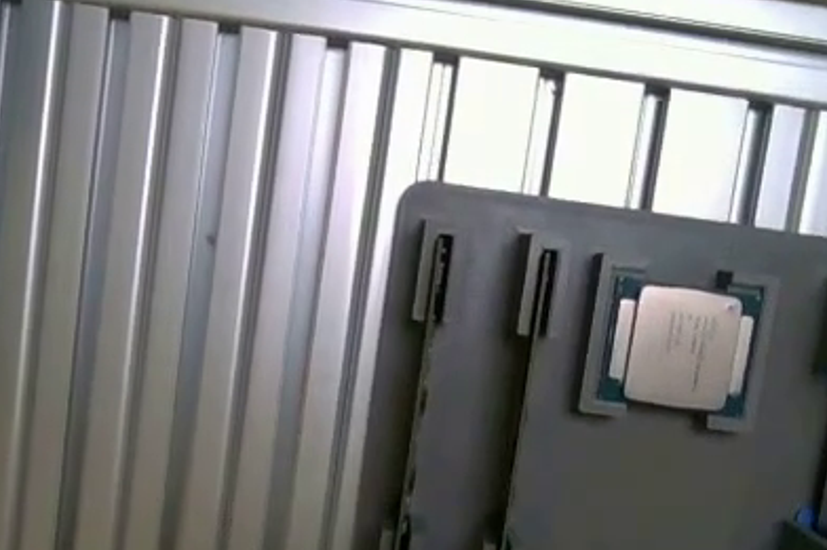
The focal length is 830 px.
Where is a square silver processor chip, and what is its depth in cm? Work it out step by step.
Pixel: (686, 327)
Edges: (674, 405), (693, 288)
Apparent size = sqrt((693 - 674)^2 + (405 - 288)^2) = 119 px
Real size: about 4.2 cm
Distance from the camera = focal length * real size / apparent size = 830 * 4.2 / 119 = 29.3 cm
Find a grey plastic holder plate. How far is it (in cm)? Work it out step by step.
Pixel: (640, 504)
Edges: (373, 404), (822, 468)
Apparent size = sqrt((822 - 373)^2 + (468 - 404)^2) = 454 px
Real size: about 17.2 cm
Distance from the camera = focal length * real size / apparent size = 830 * 17.2 / 454 = 31.4 cm
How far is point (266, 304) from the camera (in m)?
0.311
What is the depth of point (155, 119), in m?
0.304
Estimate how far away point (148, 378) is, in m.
0.313
